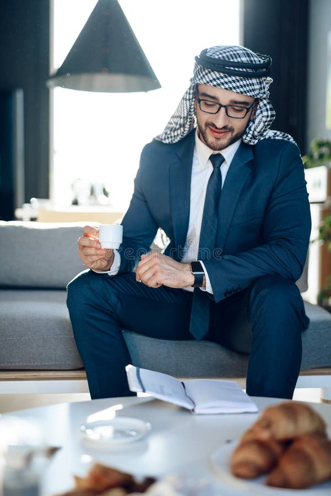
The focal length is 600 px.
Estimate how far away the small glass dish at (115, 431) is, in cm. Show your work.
Endpoints: (81, 434), (150, 427)
Physical size: about 9.9 cm
Apparent size = sqrt((150 - 81)^2 + (434 - 427)^2) = 69 px
Depth = focal length * physical size / apparent size = 600 * 9.9 / 69 = 86.1 cm
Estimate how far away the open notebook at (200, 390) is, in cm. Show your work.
Endpoints: (128, 384), (255, 404)
Physical size: about 21.6 cm
Apparent size = sqrt((255 - 128)^2 + (404 - 384)^2) = 129 px
Depth = focal length * physical size / apparent size = 600 * 21.6 / 129 = 100.5 cm
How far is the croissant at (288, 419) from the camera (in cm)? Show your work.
Endpoints: (249, 429), (323, 419)
Physical size: about 9.0 cm
Apparent size = sqrt((323 - 249)^2 + (429 - 419)^2) = 75 px
Depth = focal length * physical size / apparent size = 600 * 9.0 / 75 = 72.0 cm
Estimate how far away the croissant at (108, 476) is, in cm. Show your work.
Endpoints: (75, 487), (133, 476)
Physical size: about 6.5 cm
Apparent size = sqrt((133 - 75)^2 + (487 - 476)^2) = 59 px
Depth = focal length * physical size / apparent size = 600 * 6.5 / 59 = 66.1 cm
